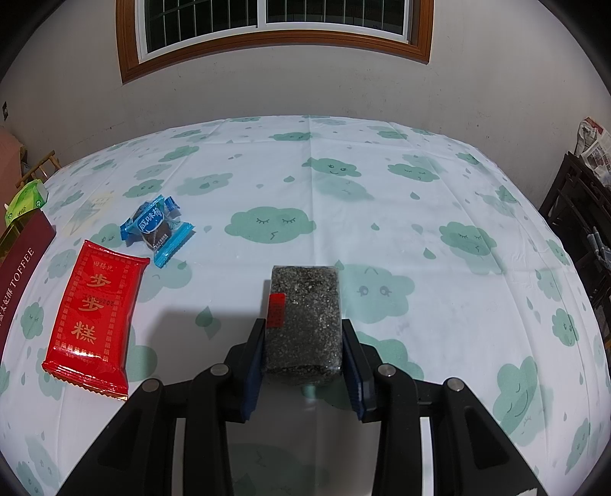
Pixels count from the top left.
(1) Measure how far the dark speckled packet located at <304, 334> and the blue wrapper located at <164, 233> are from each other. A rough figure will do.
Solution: 5 in
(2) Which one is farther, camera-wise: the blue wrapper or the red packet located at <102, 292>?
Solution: the blue wrapper
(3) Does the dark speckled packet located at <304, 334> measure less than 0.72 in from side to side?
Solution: no
